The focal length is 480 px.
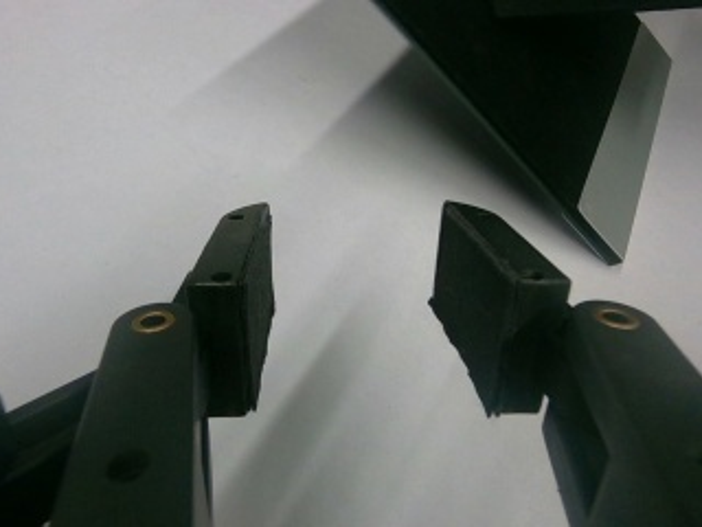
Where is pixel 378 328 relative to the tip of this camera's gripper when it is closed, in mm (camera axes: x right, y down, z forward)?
(10, 25, 42)

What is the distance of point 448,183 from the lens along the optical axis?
192mm

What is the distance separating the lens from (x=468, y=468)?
0.434ft

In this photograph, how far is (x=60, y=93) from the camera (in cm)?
17.5

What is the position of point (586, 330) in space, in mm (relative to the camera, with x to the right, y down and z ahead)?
(36, 10, 74)

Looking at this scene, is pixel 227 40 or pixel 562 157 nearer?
pixel 562 157

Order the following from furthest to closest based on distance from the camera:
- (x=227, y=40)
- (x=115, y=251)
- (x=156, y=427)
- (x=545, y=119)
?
1. (x=227, y=40)
2. (x=545, y=119)
3. (x=115, y=251)
4. (x=156, y=427)

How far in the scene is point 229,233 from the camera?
3.71 inches

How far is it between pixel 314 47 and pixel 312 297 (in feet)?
0.436

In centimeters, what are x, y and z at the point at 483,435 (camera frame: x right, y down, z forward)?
(3.8, 4.9, 13.8)

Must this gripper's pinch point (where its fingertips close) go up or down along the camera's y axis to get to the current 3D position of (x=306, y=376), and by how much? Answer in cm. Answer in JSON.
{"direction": "down", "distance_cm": 3.7}

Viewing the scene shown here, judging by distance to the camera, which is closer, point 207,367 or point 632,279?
point 207,367

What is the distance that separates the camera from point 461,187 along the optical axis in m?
0.191

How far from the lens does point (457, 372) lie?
0.485ft

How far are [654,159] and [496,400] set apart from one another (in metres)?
0.195

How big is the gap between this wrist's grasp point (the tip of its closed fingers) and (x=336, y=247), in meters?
0.056

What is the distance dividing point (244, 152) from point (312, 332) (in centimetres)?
7.7

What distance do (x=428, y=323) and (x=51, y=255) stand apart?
119mm

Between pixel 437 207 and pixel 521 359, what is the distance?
0.106 m

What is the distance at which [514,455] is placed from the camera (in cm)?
13.7

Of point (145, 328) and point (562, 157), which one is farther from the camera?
point (562, 157)

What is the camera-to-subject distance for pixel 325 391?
135 mm

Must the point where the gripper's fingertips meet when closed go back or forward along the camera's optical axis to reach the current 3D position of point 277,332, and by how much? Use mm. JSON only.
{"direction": "forward", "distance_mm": 34}

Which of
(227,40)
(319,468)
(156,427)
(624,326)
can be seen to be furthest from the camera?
(227,40)

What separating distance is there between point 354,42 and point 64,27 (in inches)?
5.06

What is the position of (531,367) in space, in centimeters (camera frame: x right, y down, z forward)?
(3.2, 1.8, 8.5)

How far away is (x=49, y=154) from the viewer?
0.159 metres
